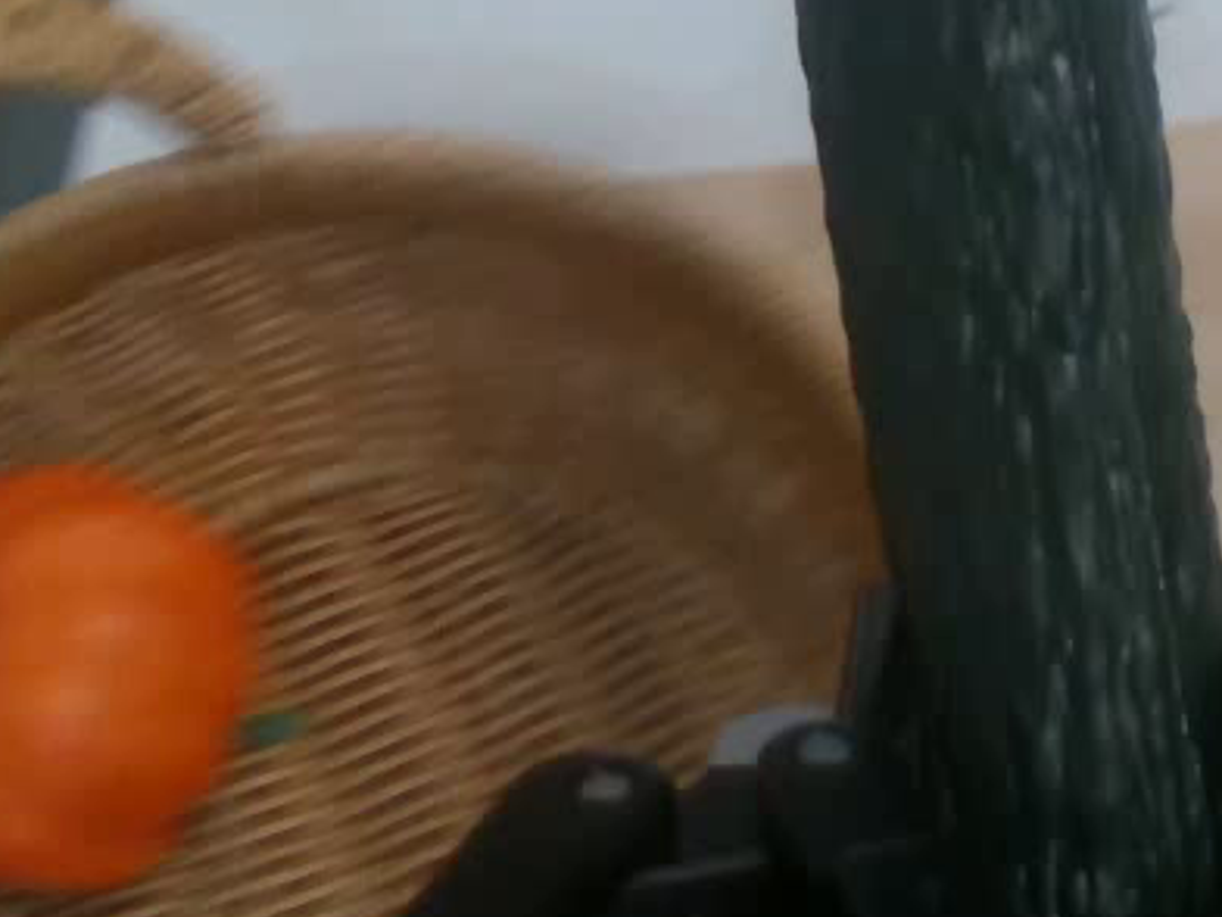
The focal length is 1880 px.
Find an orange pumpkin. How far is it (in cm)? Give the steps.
Location: (60, 647)
Edge pixels: (1, 884), (103, 473)
Apparent size = sqrt((103 - 1)**2 + (884 - 473)**2) = 423 px
Actual size ~ 7.8 cm
Distance from the camera = focal length * actual size / apparent size = 1880 * 7.8 / 423 = 34.7 cm
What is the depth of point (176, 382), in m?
0.40
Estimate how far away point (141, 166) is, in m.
0.38
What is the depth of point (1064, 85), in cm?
15.3
